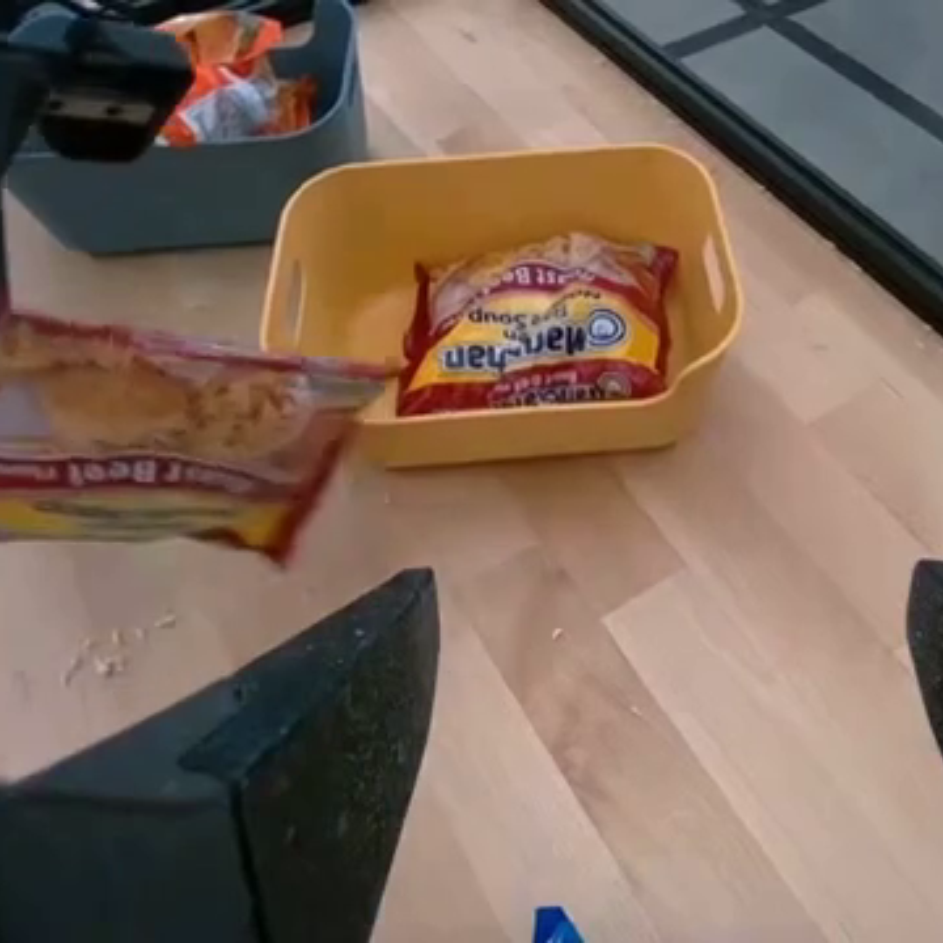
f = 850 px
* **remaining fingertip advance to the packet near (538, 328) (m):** 0.296
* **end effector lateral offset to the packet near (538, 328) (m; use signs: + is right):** -0.033
